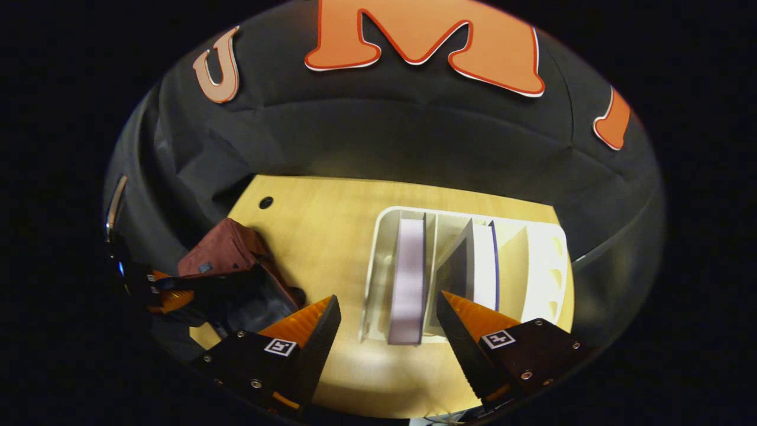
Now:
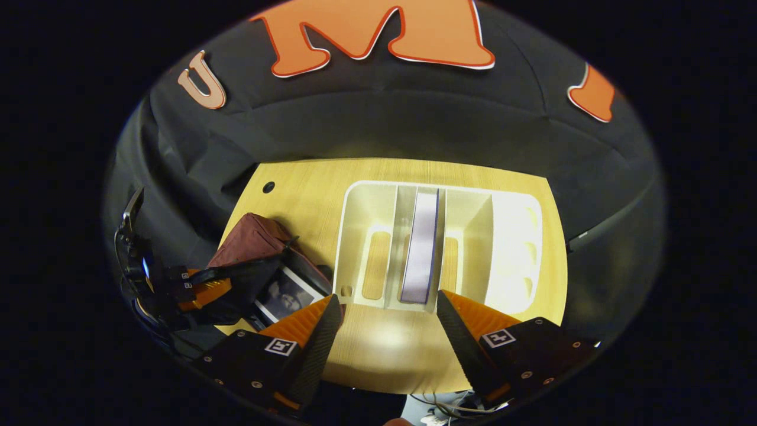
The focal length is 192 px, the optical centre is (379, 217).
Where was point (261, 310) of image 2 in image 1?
hidden
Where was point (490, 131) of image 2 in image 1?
[516, 160]
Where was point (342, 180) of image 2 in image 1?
[352, 203]
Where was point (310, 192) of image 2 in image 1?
[314, 212]
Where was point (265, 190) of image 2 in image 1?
[261, 206]
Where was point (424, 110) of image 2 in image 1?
[461, 133]
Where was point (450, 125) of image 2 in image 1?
[481, 151]
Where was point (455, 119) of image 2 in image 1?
[487, 145]
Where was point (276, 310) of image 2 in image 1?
hidden
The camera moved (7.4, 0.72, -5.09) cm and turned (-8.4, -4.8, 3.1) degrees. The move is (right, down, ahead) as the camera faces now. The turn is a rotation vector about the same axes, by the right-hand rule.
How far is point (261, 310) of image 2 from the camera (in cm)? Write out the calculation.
Same point in image 1: hidden, so can't triangulate
Estimated depth ≈ 36.6 cm
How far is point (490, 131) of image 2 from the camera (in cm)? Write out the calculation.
Same point in image 1: (516, 160)
Lens distortion: too large to triangulate
Estimated depth ≈ 32.0 cm
